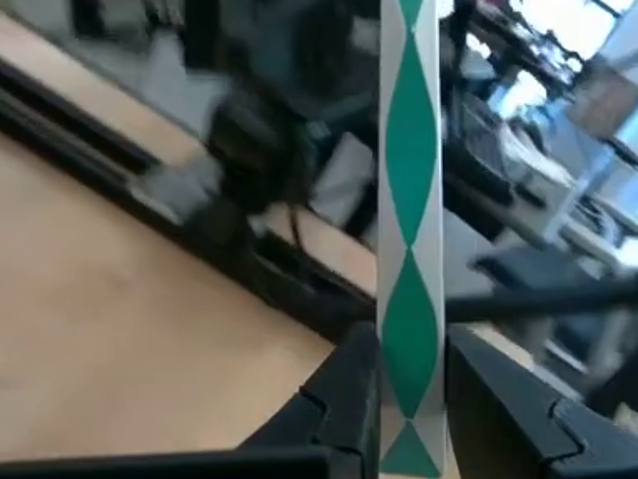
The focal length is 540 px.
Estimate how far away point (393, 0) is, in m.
0.11
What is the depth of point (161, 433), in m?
0.33
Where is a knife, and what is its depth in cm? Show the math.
Position in the image: (408, 196)
Endpoints: (377, 212), (442, 211)
Size in the image = √((442 - 377)² + (212 - 211)²) = 65 px
Real size ≈ 1.2 cm
Distance = focal length × real size / size in the image = 540 × 1.2 / 65 = 10.0 cm
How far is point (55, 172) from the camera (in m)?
0.47
